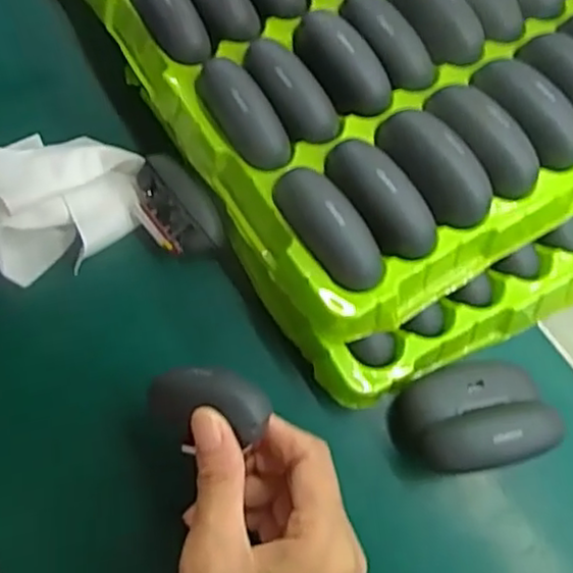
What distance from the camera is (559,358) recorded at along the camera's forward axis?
1.264 ft

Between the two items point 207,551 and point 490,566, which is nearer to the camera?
point 207,551

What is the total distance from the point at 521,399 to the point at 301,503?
123 millimetres

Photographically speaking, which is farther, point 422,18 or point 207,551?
point 422,18

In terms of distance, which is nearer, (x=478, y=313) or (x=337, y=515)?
(x=337, y=515)

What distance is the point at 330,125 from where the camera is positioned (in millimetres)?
347

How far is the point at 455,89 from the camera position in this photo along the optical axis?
0.35m

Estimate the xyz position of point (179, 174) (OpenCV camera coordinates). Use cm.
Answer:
(-6.0, -6.2, 37.4)

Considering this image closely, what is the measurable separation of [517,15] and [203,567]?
0.31 m

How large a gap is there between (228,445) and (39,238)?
168mm

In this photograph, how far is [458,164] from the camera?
1.082ft

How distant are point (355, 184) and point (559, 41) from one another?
14.3 cm

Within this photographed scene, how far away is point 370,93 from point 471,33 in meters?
0.07

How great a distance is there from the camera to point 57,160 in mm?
372

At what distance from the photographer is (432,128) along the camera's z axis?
1.088 ft

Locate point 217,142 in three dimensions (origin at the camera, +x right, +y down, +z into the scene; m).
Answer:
(-0.035, -0.074, 0.341)

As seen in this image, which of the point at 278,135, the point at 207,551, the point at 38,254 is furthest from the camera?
the point at 38,254

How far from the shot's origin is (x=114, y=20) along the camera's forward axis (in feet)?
1.22

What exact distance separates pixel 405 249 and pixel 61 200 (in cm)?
18.8

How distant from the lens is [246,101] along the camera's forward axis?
328mm

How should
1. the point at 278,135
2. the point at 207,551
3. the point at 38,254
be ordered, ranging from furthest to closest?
the point at 38,254 → the point at 278,135 → the point at 207,551

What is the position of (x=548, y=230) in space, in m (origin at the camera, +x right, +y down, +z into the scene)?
(0.136, -0.030, 0.369)

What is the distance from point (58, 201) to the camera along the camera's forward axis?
1.211 ft
